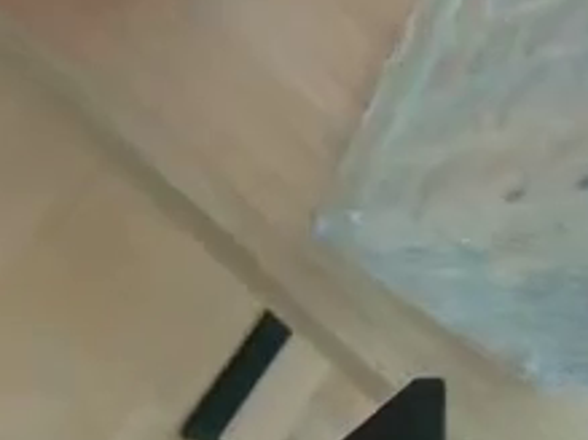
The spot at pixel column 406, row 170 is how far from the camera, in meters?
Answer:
0.109
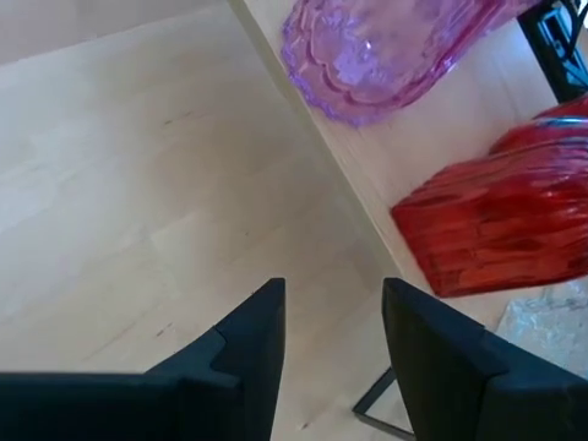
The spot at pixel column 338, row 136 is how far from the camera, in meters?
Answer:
0.183
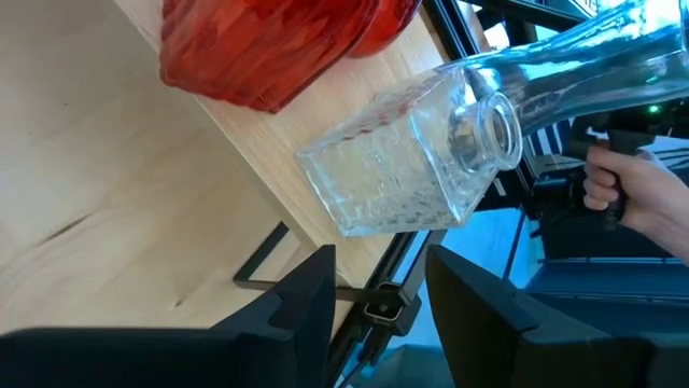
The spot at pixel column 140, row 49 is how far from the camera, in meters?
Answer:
0.137
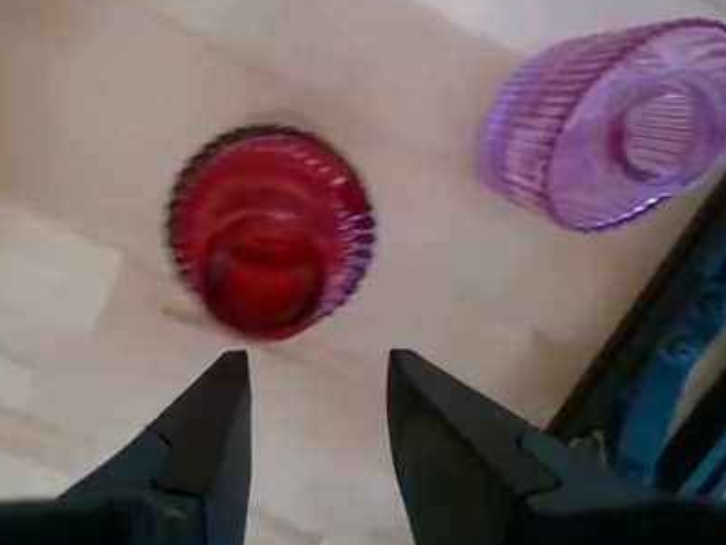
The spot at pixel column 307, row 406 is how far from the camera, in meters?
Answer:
0.278
